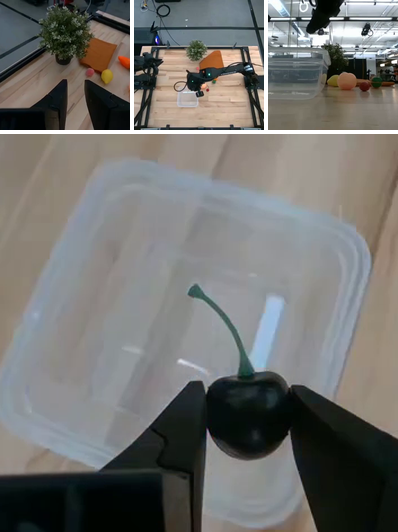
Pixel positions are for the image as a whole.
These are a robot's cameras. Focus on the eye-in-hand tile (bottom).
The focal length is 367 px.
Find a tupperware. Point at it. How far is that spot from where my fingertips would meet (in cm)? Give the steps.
Where the fingertips would meet: at (246, 402), depth ≈ 10.9 cm
Tupperware: at (191, 336), depth ≈ 26.2 cm
Forward = object depth - fingertip depth = 26.2 - 10.9 = 15.3 cm
Right of the fingertips ≈ -2.5 cm
Down from the fingertips ≈ -2.1 cm
Straight-line distance = sqrt(forward^2 + right^2 + down^2) = sqrt(15.3^2 + (-2.5)^2 + (-2.1)^2) = 15.6 cm
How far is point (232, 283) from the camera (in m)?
0.269
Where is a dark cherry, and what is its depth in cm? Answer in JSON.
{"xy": [247, 414], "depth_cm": 10.3}
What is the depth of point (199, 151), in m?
0.294
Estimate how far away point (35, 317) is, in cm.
27.1
